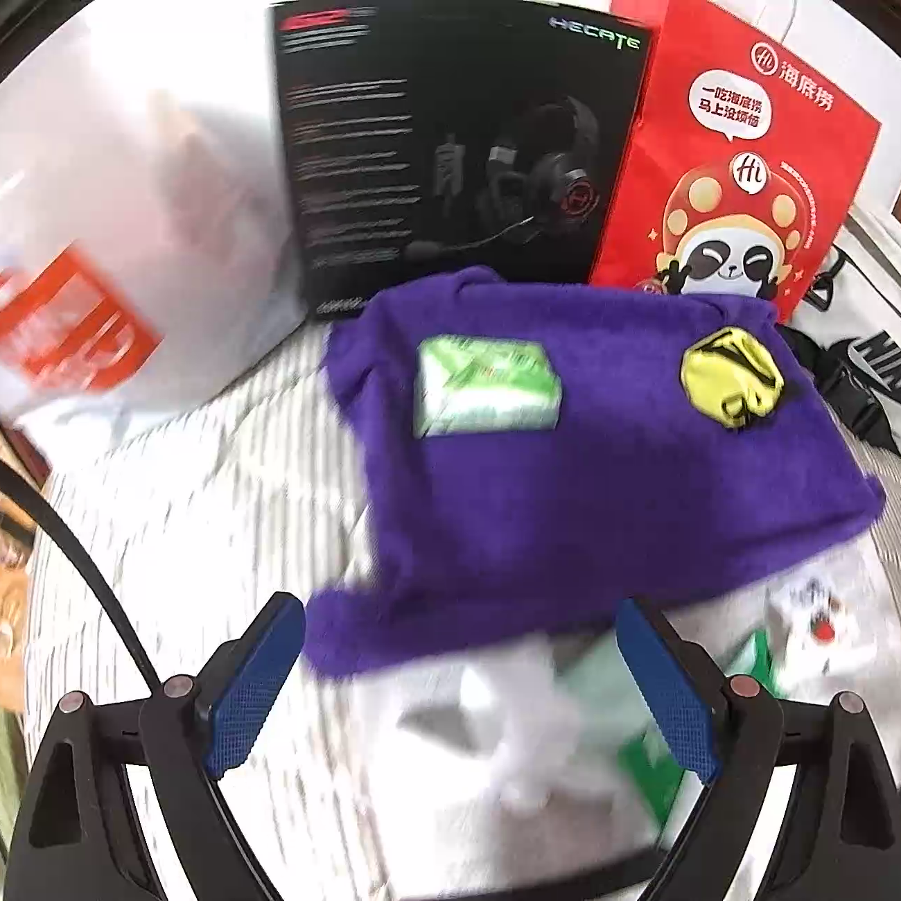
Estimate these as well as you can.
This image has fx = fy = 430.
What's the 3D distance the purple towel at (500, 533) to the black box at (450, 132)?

22.6 centimetres

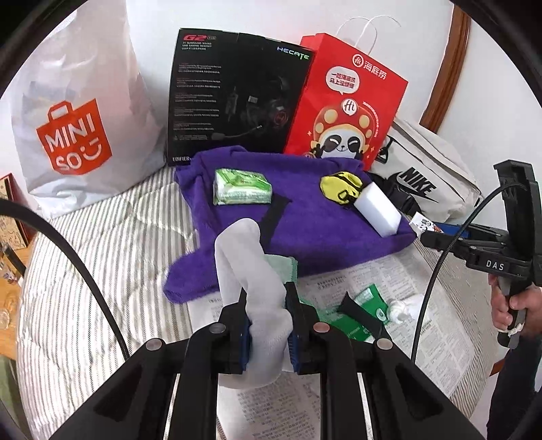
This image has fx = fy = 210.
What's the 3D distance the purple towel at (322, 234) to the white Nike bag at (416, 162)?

33.5 centimetres

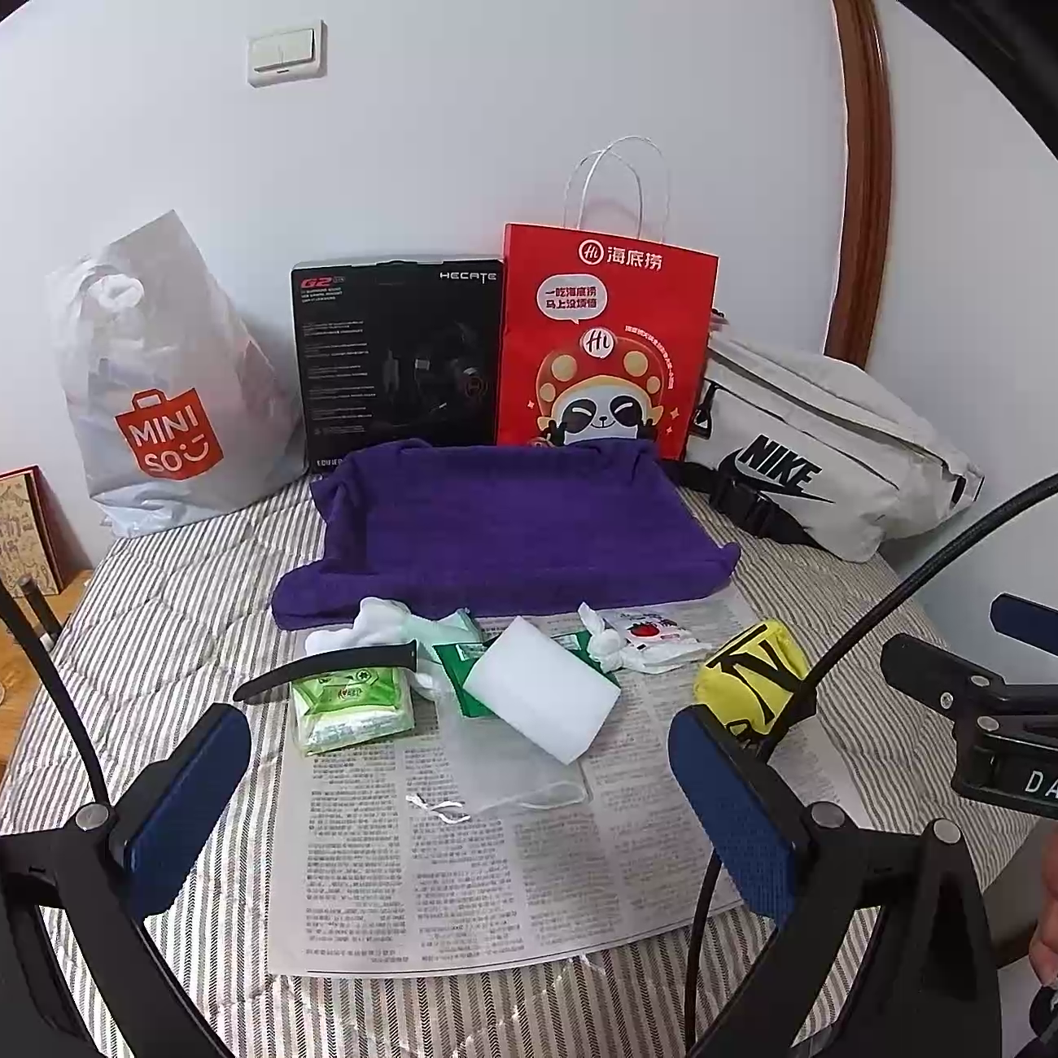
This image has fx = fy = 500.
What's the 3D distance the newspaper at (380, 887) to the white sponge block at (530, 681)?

14.4 centimetres

